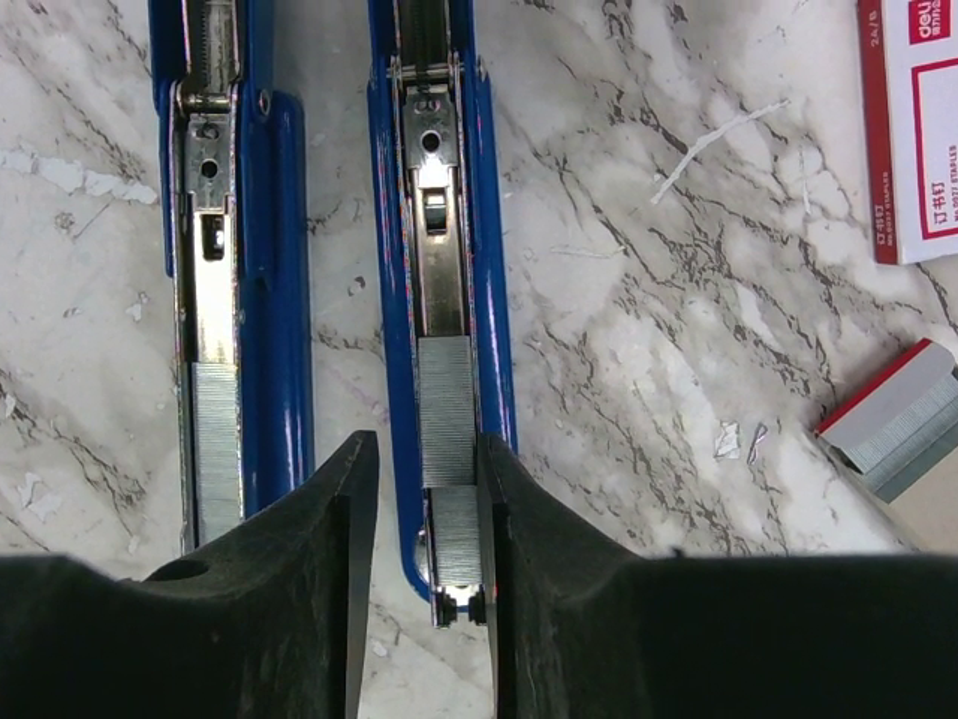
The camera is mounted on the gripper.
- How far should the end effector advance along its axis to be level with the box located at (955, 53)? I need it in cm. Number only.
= 7.7
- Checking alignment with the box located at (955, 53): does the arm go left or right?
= right
